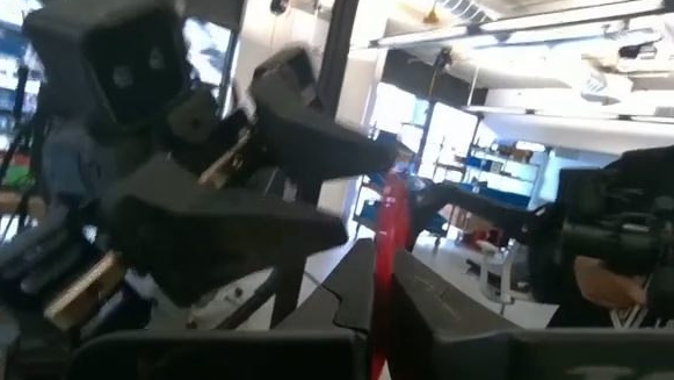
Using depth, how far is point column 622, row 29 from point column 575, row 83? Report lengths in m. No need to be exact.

~1.1 m

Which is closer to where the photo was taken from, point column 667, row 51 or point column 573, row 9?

point column 573, row 9

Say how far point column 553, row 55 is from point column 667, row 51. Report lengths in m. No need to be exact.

~1.1 m

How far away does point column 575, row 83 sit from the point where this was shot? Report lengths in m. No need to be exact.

~4.1 m

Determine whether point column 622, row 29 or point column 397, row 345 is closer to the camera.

point column 397, row 345

